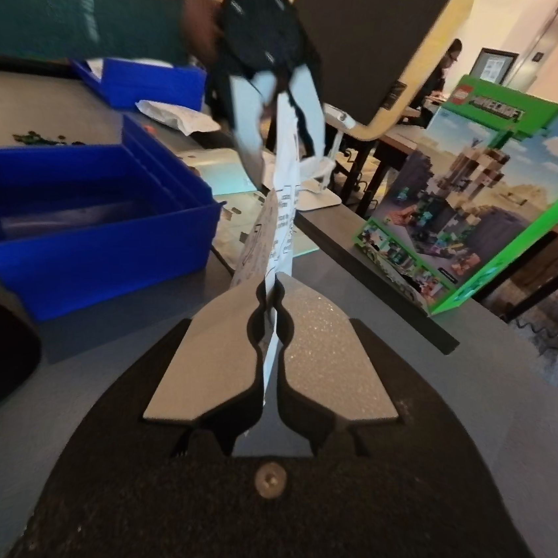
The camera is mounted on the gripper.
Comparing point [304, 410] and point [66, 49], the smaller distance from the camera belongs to point [304, 410].
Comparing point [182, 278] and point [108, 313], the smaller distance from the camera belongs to point [108, 313].
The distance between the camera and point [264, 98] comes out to 27.7 cm.
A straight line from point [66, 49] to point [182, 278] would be 23.8 cm long.
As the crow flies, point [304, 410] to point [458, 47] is 477.4 cm.
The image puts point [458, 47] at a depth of 336.3 cm.
